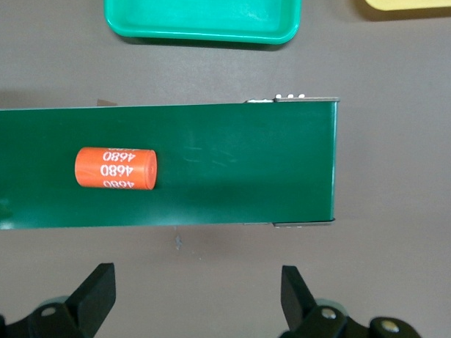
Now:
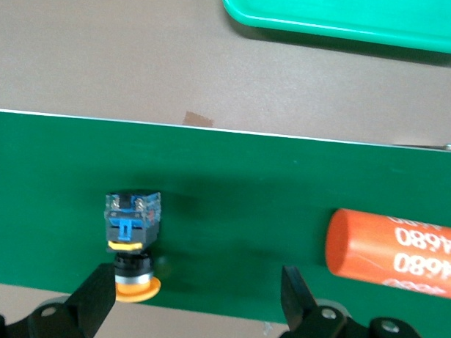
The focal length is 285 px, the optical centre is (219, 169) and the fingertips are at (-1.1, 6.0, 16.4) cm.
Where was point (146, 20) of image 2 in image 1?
[58, 37]
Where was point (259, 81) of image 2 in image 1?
[143, 72]
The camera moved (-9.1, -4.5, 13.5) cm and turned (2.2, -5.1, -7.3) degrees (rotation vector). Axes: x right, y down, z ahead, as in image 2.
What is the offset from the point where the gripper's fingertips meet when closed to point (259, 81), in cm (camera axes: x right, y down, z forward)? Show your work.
Match in image 1: (143, 72)
Lens distortion: small
Corrected for the turn = (143, 72) rotated by (-2.2, 5.1, 7.3) degrees = (182, 79)
Shift in x = 182 − 259 = -77 px
Pixels from centre = 182 − 219 = -37 px
Depth = (focal length × move right − pixels from centre × move ahead) / shift = (285 × (-9.1) − (-37) × 13.5) / (-77) = (-2593.5 − (-499.5)) / (-77) = -2094 / (-77) = 27.2 cm
Right of the camera = (x − centre x) × depth / focal length = (259 − 219) × 27.2 / 285 = 3.8 cm
Down from the camera = (y − centre y) × depth / focal length = (81 − 169) × 27.2 / 285 = -8.4 cm
From the fingertips = (right, down, depth) − fingertips = (3.8, -8.4, 27.2) − (-1.1, 6.0, 16.4) = (4.9, -14.4, 10.8) cm
Would the fingertips close on that exact spot? no
